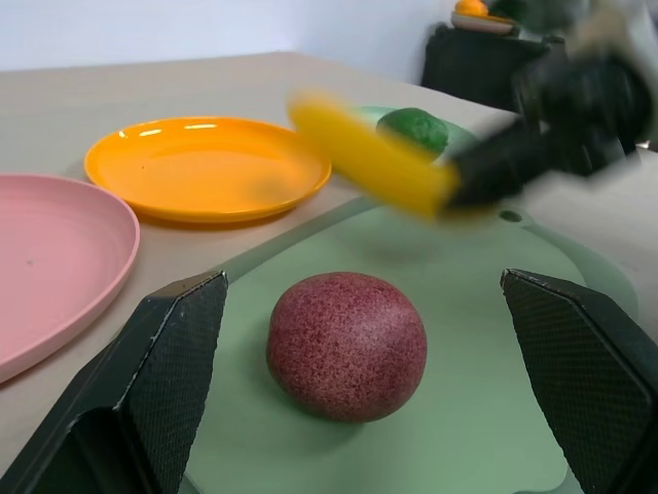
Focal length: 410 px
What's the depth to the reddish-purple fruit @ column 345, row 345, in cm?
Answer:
14.2 cm.
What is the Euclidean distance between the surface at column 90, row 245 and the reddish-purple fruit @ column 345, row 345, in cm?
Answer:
18.5 cm.
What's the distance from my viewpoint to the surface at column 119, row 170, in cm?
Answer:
32.5 cm.
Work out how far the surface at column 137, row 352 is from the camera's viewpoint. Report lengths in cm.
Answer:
6.2 cm.
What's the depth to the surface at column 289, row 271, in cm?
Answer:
24.8 cm.
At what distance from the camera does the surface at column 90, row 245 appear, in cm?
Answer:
24.3 cm.
